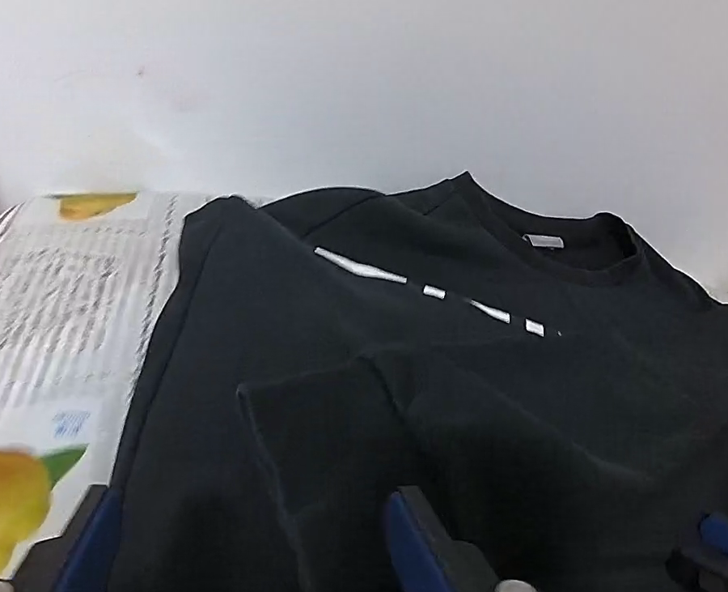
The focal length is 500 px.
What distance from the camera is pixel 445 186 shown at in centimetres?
37.9

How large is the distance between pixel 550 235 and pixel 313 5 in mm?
255

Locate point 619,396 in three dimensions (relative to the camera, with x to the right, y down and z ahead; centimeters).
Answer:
(16.3, 5.5, 28.0)

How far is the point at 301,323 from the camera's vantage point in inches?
9.13

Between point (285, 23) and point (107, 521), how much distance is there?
30.6cm

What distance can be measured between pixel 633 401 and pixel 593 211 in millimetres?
217

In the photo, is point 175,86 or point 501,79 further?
point 501,79

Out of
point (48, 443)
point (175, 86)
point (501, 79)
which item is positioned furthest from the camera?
point (501, 79)

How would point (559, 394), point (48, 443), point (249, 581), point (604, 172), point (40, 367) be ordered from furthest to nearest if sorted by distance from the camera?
1. point (604, 172)
2. point (559, 394)
3. point (40, 367)
4. point (48, 443)
5. point (249, 581)

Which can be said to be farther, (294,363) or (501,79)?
(501,79)

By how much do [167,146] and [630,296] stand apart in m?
0.386

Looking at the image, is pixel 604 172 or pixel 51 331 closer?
pixel 51 331

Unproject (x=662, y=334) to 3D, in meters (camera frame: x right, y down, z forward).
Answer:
(0.254, 0.021, 0.366)

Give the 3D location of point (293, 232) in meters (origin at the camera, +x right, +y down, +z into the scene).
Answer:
(-0.041, -0.038, 0.295)

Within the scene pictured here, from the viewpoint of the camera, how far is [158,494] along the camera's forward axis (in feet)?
0.490

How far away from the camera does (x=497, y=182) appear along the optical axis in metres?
0.403

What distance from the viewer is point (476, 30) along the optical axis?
0.318 metres

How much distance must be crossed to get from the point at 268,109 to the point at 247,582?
0.973 feet

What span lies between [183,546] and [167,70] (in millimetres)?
292

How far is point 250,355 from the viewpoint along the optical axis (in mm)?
208

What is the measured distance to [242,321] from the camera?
225mm

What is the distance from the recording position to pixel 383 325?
0.830 ft

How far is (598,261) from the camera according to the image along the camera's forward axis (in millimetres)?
403
